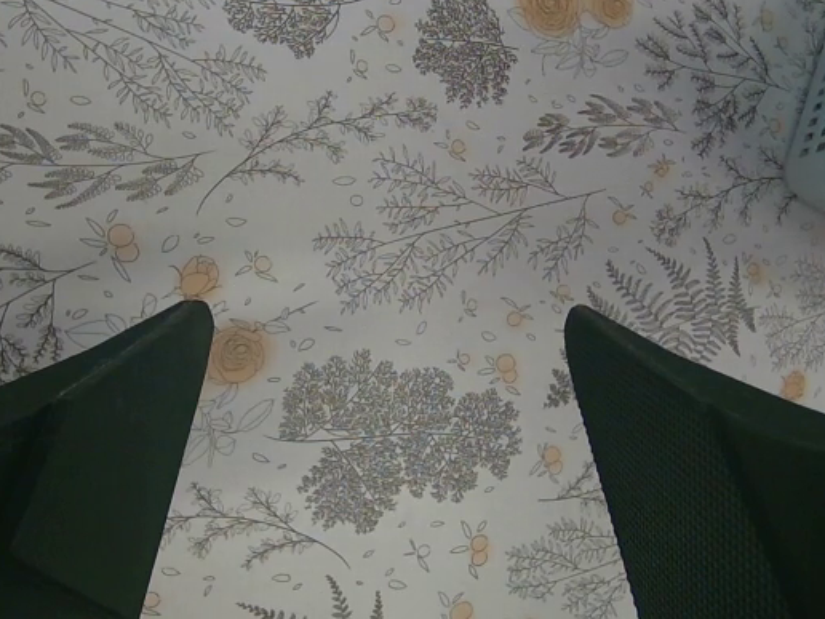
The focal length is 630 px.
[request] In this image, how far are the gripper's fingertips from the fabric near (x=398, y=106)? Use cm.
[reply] 19
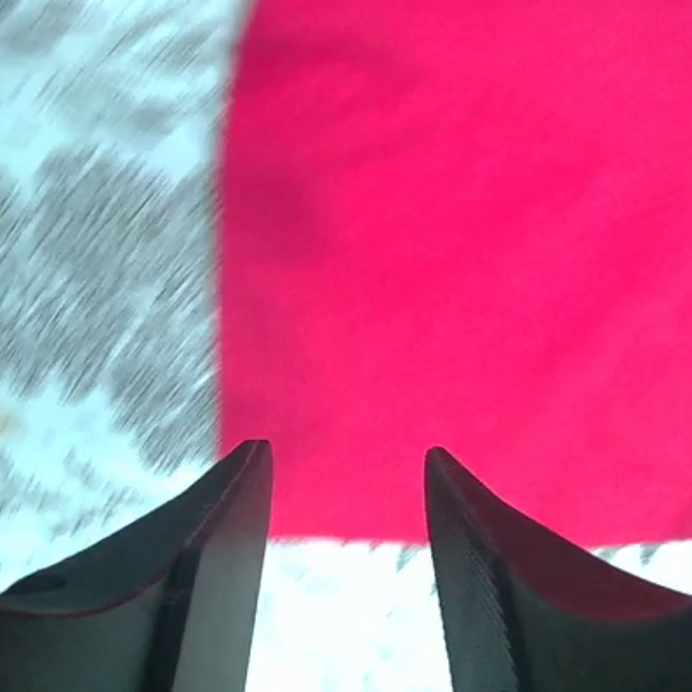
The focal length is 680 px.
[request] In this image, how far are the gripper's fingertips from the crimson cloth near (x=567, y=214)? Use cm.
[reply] 11
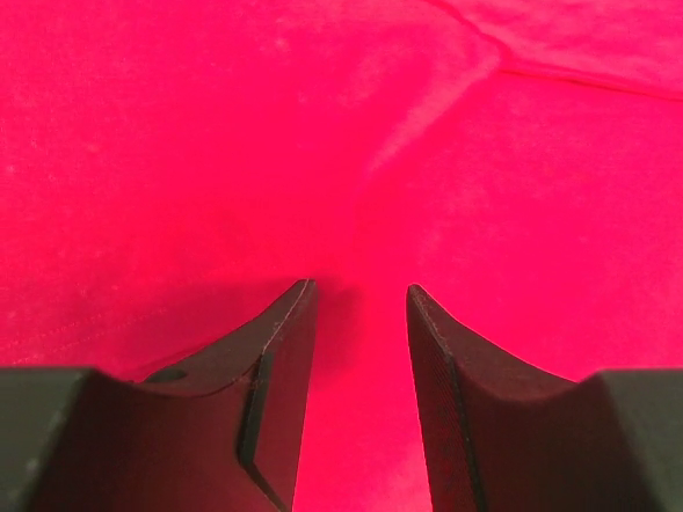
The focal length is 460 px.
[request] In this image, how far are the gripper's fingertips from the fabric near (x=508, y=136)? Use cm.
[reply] 10
